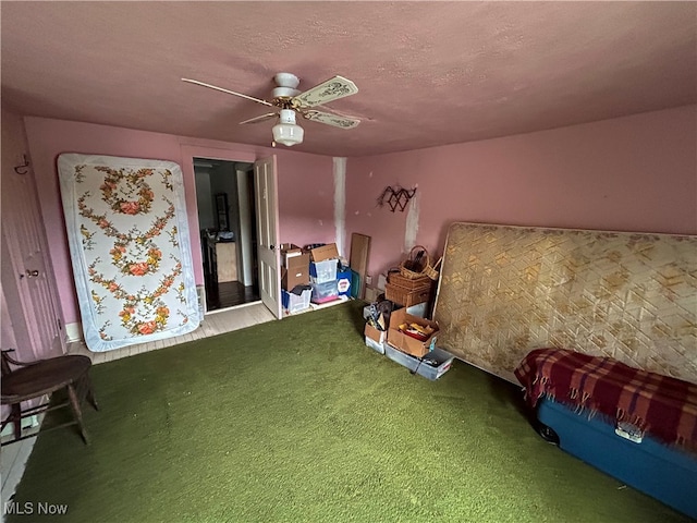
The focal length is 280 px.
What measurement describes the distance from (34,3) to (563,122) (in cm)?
290

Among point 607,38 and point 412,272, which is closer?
point 607,38

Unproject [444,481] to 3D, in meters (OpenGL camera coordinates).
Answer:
(0.55, -1.24, -1.61)

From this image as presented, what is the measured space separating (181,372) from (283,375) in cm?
90

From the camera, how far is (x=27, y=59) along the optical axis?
1287mm

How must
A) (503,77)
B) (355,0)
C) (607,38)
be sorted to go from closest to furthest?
1. (355,0)
2. (607,38)
3. (503,77)

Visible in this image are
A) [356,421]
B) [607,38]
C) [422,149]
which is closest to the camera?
[607,38]

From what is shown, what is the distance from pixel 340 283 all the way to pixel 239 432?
254 cm

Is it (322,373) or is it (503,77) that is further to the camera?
(322,373)

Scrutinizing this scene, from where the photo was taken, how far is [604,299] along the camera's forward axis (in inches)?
79.0

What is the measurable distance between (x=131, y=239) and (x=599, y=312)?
4085mm

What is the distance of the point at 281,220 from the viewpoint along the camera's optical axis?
4.14 metres

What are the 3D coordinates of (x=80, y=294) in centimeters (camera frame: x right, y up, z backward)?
(-255, -32, -270)

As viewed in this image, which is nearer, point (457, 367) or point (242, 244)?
point (457, 367)

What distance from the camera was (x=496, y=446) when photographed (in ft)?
6.01

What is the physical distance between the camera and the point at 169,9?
0.92 metres

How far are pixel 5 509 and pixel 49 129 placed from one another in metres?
2.78

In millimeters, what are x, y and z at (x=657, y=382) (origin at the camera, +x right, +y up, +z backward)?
(1779, -699, -1635)

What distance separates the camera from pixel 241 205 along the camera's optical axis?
4.70 metres

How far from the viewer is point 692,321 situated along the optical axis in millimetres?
1708

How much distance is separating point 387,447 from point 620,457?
1.30 metres

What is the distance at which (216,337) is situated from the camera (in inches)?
123

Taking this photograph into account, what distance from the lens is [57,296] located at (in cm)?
270
